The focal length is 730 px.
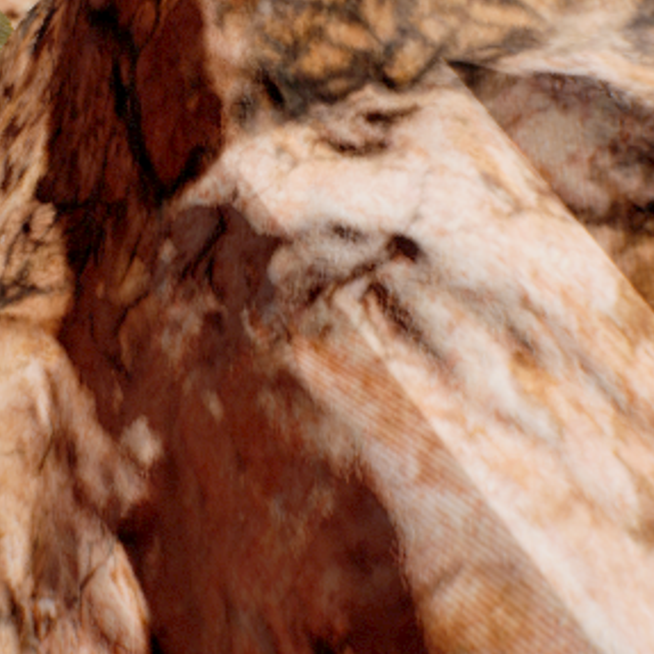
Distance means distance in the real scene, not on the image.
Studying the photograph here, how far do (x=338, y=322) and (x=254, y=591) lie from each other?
1.57 metres

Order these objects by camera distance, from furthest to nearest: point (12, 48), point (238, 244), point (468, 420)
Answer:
point (12, 48) > point (238, 244) > point (468, 420)

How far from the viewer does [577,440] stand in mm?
3062

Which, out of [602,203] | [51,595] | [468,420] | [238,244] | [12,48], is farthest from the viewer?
[12,48]

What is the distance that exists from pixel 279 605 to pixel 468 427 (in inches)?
58.3

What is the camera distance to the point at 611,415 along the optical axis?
10.5 ft

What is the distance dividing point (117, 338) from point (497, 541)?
3.47 m

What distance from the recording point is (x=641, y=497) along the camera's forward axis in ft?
10.0

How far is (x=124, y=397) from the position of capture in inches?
210

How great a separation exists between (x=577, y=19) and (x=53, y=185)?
4.95 meters

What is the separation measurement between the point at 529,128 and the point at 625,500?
1882mm

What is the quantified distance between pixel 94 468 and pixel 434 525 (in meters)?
3.18

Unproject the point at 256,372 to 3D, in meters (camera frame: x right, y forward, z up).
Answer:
(-0.41, 4.11, -0.22)

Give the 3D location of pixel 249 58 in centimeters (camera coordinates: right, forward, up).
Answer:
(-49, 447, 174)

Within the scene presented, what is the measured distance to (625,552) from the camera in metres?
2.89

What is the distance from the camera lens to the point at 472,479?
3.08 meters

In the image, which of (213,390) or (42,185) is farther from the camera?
(42,185)

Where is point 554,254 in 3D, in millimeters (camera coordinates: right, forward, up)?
(1033, 3620, 375)

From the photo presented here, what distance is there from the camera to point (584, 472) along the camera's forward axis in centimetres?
299

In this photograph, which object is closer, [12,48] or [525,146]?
[525,146]

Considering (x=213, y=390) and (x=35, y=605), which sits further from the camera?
(x=35, y=605)

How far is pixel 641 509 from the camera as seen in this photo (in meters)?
3.02

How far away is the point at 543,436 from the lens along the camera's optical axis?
3.05 metres
